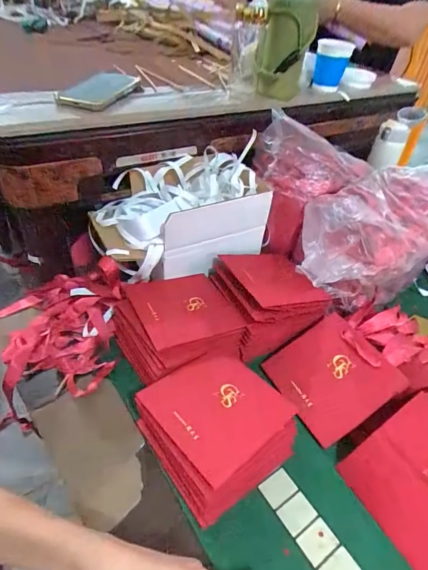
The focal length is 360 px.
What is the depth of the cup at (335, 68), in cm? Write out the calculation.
Edges: (336, 39), (328, 91)
Physical span ≈ 10.9 cm
Span in the image = √((336 − 328)² + (91 − 39)²) = 53 px
Distance from the camera = focal length × physical span / span in the image = 360 × 10.9 / 53 = 74.0 cm
